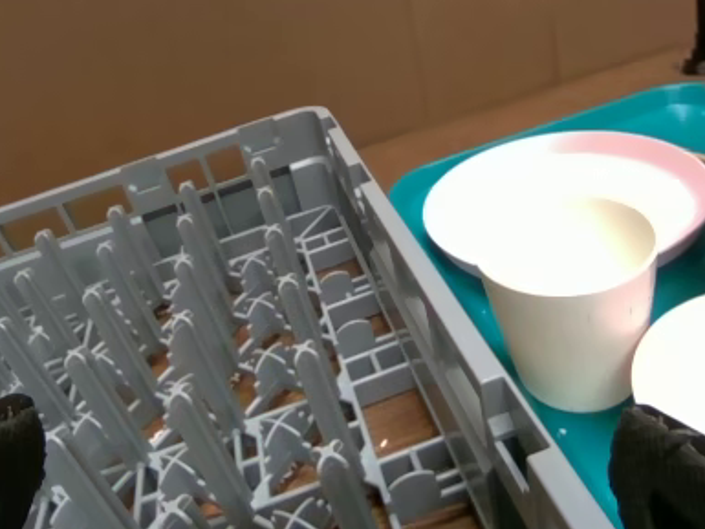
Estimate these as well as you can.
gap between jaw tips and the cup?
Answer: about 8.6 in
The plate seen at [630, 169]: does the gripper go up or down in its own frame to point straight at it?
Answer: down
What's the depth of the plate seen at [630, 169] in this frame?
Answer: about 16.5 in
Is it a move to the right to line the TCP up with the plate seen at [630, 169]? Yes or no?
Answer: yes
